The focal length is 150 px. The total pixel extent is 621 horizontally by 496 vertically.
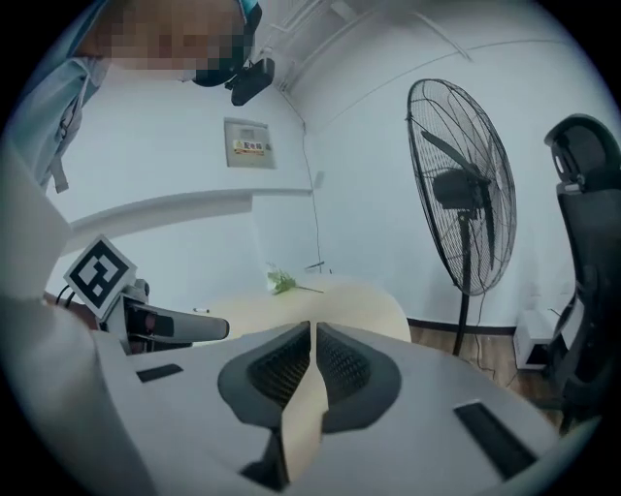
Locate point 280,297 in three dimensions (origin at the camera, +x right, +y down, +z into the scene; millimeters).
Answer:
(-139, 198, 636)

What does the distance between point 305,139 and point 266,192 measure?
91.2 centimetres

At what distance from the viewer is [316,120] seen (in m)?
1.353

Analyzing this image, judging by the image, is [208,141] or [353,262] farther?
[353,262]

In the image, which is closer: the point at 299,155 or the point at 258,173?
the point at 258,173

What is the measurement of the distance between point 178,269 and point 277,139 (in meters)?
1.566

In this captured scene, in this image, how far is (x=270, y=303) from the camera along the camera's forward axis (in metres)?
0.593

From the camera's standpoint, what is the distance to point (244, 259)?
1.230 meters

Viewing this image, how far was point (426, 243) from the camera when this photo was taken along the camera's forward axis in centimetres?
97.2

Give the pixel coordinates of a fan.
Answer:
(462, 183)

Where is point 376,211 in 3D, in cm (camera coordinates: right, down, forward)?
(57.2, -37.1, 120.9)

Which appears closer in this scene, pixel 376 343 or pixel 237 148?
pixel 376 343

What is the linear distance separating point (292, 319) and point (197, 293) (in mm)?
997

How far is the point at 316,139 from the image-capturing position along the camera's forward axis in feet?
4.718

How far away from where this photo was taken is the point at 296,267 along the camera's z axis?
1499mm

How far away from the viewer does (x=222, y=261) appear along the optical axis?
1108 millimetres

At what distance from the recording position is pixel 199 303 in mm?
967

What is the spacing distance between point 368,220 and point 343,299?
1.011 meters
